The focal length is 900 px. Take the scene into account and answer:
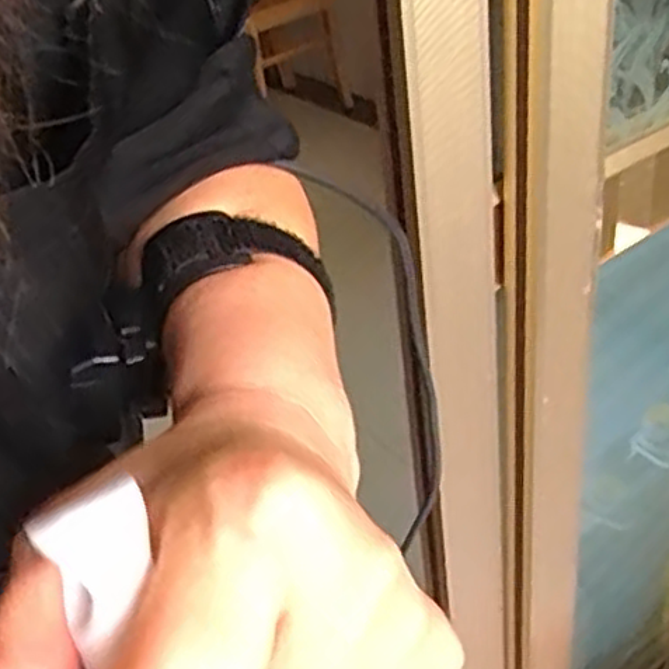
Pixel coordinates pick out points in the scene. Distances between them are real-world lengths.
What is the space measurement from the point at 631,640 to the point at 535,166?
3.019ft

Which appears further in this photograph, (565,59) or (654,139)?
(654,139)

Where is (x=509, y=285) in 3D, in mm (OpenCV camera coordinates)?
(135, -37, 690)

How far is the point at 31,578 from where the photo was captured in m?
0.17

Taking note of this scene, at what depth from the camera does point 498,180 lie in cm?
64.8

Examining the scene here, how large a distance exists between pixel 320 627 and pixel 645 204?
629 millimetres

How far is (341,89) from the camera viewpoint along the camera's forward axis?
619 millimetres

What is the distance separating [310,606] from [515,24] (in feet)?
1.67

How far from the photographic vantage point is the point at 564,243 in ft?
2.20

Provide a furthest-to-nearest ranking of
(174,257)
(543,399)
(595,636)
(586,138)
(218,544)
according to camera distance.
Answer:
(595,636) > (543,399) > (586,138) > (174,257) > (218,544)

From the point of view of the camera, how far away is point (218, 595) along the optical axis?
0.495ft

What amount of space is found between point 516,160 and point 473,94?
0.181 ft

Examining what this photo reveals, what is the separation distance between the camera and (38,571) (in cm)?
16.8

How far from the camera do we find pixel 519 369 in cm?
72.3

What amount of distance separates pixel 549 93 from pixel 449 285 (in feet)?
0.56

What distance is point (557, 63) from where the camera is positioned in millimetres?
594

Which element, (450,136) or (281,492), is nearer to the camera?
(281,492)

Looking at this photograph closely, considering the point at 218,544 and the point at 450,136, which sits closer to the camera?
the point at 218,544

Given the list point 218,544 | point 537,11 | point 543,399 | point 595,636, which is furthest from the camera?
point 595,636

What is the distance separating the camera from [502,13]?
587 millimetres

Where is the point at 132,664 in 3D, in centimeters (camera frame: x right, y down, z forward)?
(-3.3, 5.3, 14.5)

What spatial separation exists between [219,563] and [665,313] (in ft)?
4.94

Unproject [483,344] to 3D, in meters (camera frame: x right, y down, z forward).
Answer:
(0.119, 0.008, 0.719)
